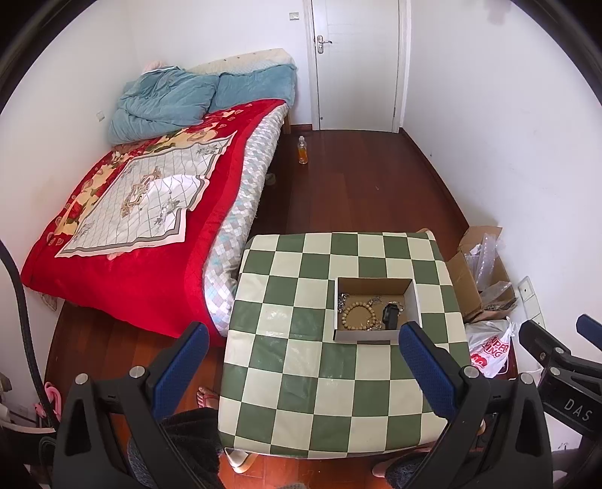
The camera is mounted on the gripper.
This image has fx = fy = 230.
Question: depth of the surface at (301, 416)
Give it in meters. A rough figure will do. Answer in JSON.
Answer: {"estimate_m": 0.37}

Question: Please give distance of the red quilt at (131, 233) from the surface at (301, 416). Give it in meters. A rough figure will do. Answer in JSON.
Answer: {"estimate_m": 0.78}

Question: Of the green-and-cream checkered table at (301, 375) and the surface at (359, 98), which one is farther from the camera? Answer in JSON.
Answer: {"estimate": "surface at (359, 98)"}

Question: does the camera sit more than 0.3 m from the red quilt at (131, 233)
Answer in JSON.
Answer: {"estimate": true}

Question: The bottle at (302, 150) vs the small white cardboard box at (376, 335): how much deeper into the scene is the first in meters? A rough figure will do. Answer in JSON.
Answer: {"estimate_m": 1.20}

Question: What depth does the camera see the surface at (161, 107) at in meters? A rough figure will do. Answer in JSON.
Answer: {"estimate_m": 1.27}

